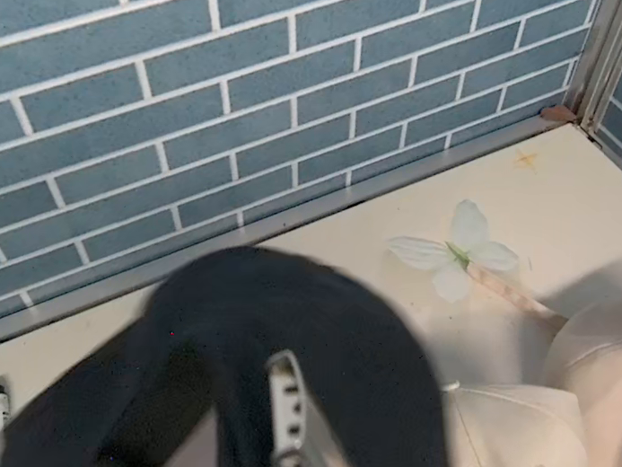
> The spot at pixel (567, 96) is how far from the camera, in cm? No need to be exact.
73 cm.
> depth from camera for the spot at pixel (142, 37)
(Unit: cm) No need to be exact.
43 cm.
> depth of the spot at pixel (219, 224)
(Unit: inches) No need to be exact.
25 in.
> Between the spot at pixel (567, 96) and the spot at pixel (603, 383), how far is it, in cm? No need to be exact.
37 cm.
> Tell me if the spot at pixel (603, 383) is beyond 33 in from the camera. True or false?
False.
